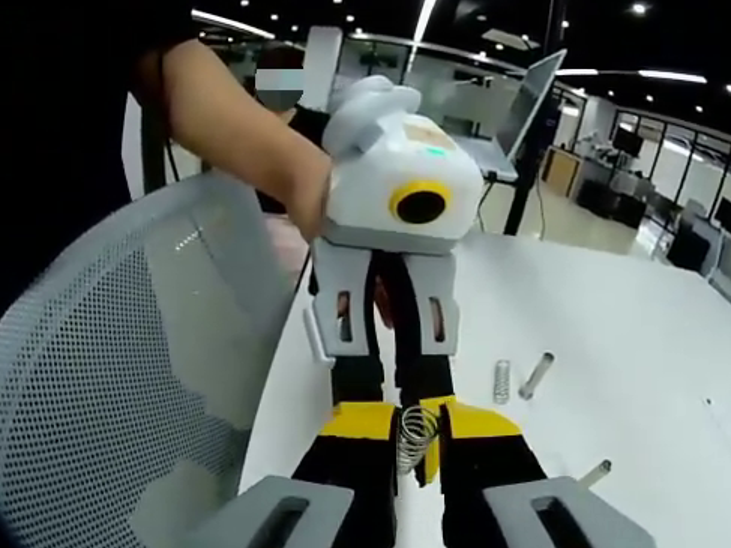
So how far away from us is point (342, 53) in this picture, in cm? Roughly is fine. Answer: 492 centimetres
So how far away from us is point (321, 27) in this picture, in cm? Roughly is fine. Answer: 467 centimetres
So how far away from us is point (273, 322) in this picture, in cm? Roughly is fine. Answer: 35 centimetres
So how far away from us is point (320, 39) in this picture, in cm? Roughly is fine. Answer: 478 centimetres
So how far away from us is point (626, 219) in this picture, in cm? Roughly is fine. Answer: 383 centimetres
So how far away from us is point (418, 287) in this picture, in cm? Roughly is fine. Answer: 17 centimetres
